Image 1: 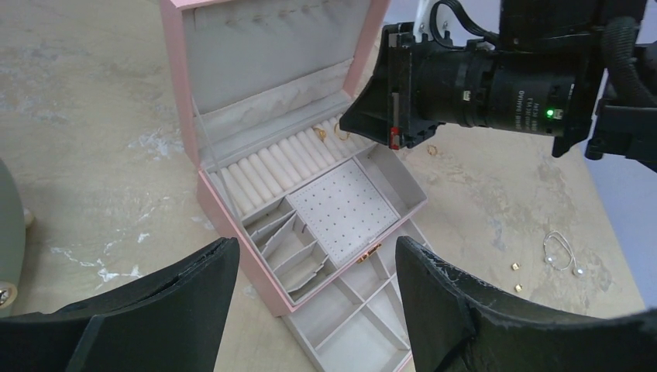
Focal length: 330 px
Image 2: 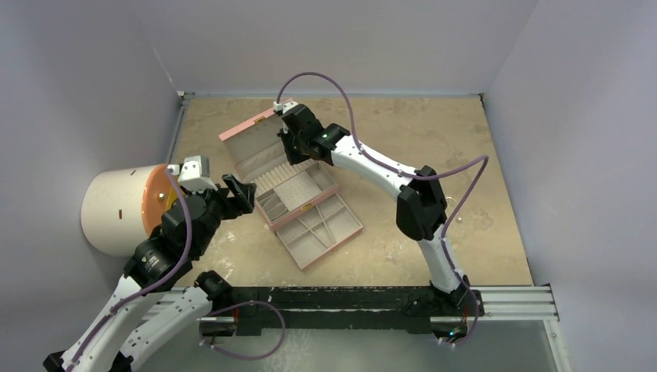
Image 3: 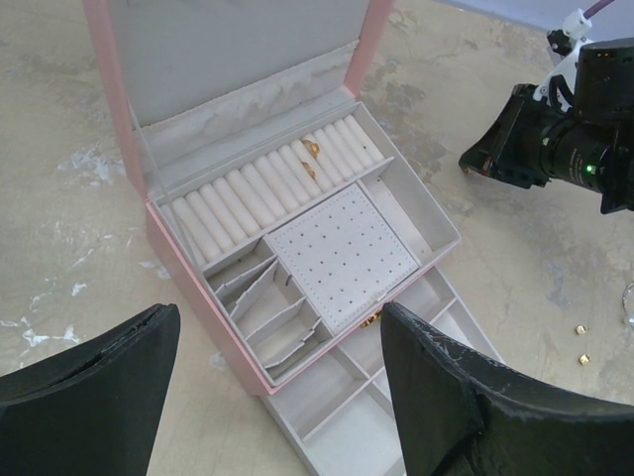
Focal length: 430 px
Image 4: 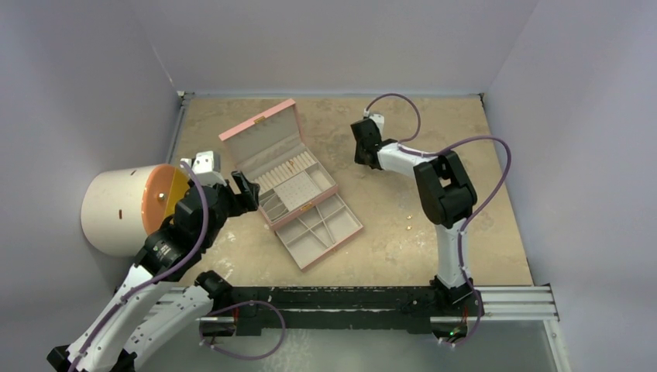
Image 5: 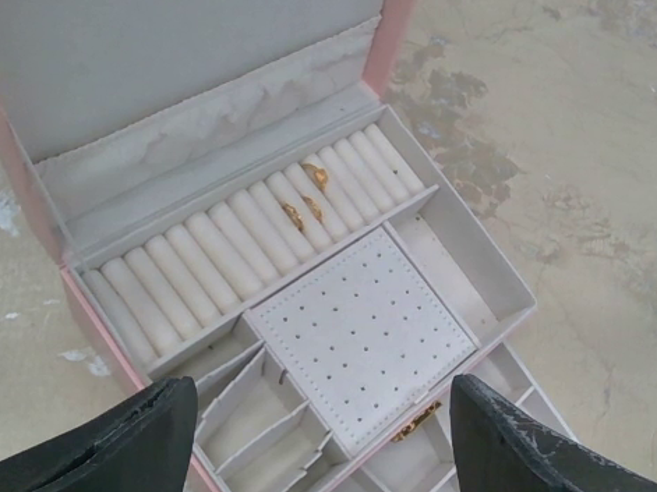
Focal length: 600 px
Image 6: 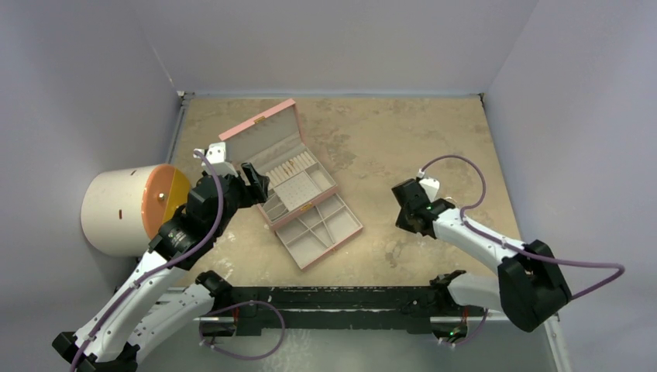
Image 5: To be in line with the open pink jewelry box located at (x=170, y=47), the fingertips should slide 7.2 cm left.
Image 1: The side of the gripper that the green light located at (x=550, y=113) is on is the right.
